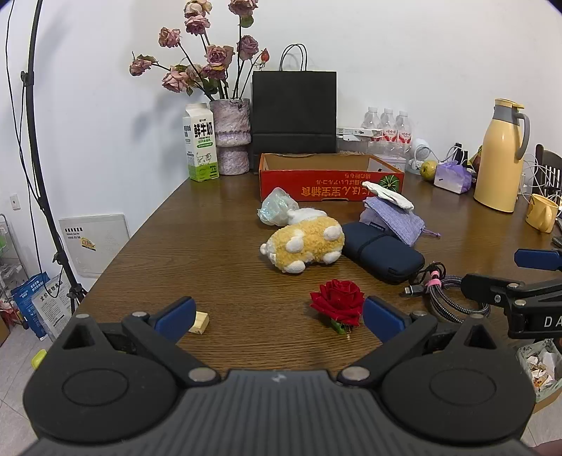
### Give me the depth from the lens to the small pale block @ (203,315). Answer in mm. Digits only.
248

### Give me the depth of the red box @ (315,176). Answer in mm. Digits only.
540

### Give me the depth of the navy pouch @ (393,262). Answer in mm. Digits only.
305

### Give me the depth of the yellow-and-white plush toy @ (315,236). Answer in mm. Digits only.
325

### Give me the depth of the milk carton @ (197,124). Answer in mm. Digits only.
678

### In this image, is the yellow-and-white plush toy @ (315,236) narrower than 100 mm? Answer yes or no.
Yes

